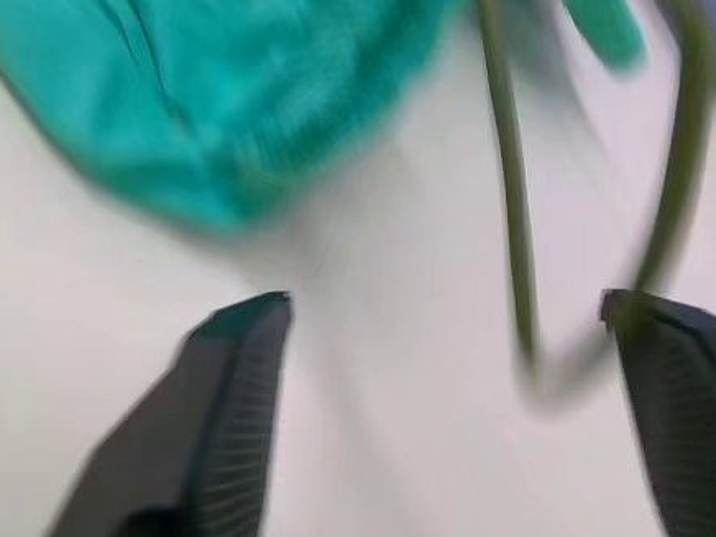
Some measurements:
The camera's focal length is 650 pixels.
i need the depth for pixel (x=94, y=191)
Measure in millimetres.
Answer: 143
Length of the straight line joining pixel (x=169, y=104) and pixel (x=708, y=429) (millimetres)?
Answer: 129
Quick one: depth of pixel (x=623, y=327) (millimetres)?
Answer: 95
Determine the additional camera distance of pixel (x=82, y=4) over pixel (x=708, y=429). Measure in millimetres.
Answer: 78
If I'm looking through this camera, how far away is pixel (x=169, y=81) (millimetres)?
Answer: 153
